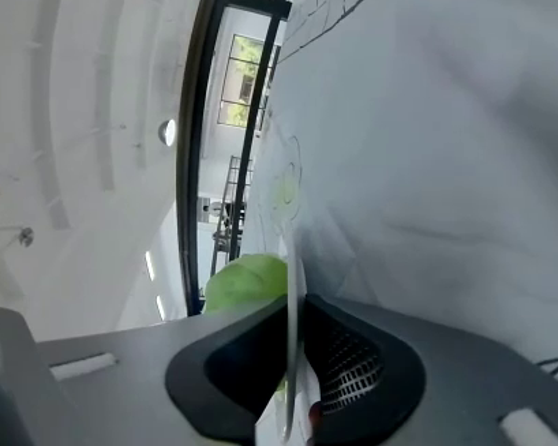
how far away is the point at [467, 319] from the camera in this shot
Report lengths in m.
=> 0.04 metres
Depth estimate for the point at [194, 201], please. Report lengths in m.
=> 0.76 metres
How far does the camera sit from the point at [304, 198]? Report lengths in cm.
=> 18 centimetres
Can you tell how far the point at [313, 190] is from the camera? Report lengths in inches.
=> 6 inches
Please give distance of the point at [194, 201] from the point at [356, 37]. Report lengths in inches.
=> 30 inches
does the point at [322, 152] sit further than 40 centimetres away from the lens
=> no
